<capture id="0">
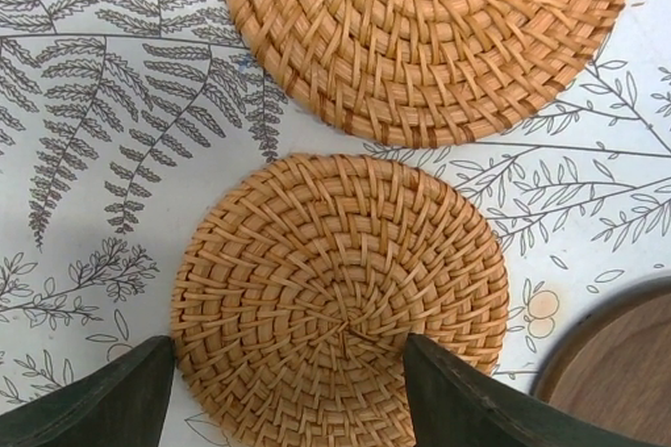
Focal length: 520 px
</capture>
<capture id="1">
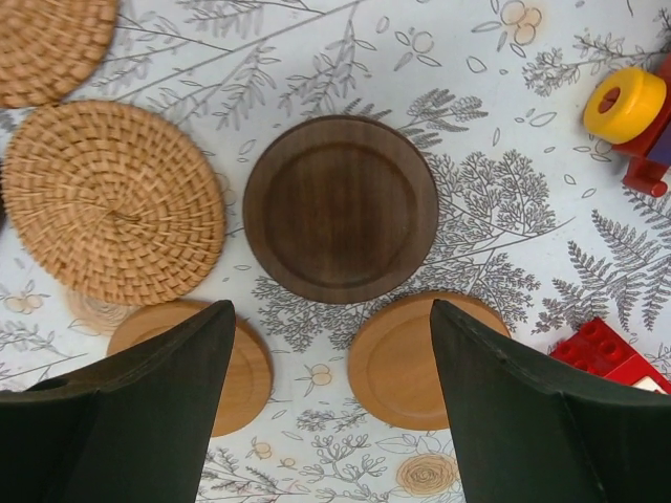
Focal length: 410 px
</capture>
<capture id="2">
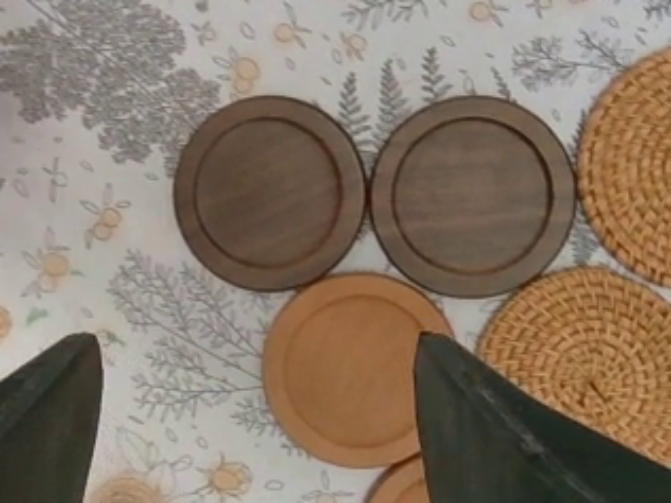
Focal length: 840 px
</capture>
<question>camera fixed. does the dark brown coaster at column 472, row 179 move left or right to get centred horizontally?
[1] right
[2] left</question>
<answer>2</answer>
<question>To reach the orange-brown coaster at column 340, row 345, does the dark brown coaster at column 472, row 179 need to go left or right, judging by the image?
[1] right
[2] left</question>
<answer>2</answer>
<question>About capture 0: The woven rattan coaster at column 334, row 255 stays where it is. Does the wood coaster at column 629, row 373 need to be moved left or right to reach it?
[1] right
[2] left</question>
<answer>2</answer>
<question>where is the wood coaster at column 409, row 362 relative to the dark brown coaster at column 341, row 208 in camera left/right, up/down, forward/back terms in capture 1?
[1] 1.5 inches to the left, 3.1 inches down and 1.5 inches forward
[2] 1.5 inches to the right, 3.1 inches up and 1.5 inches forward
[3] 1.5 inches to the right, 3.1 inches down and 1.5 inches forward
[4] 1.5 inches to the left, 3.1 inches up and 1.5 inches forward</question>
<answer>3</answer>
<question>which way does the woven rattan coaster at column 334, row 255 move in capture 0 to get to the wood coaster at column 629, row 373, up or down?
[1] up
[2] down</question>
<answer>2</answer>
